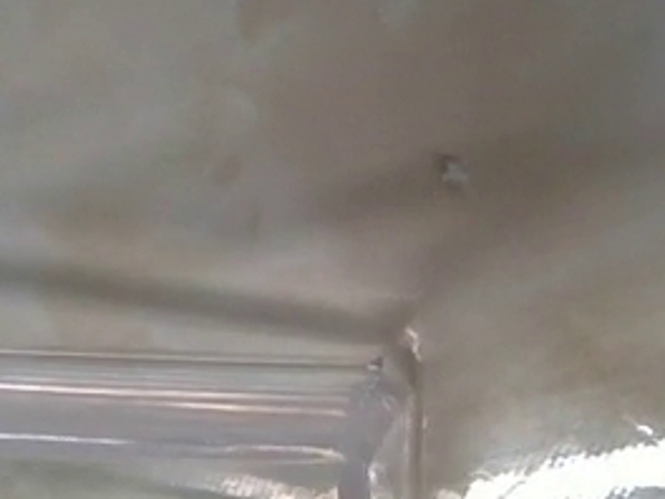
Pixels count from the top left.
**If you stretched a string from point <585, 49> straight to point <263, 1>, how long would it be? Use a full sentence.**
The distance of point <585, 49> from point <263, 1> is about 4.5 centimetres.

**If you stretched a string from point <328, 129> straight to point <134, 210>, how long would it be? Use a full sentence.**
The distance of point <328, 129> from point <134, 210> is about 3.3 centimetres.

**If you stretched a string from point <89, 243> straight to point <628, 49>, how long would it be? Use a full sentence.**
The distance of point <89, 243> from point <628, 49> is about 8.5 centimetres.

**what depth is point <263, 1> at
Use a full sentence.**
The camera is separated from point <263, 1> by 14.0 centimetres.

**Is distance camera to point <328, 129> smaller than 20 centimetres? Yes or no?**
yes

